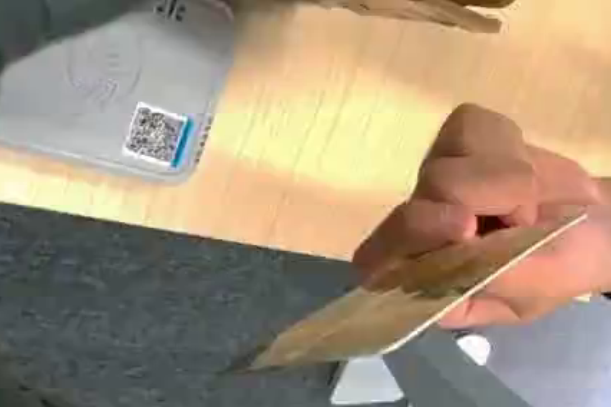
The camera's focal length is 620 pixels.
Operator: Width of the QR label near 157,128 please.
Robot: 0.02 m, roughly.
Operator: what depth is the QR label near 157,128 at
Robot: Its depth is about 0.26 m.
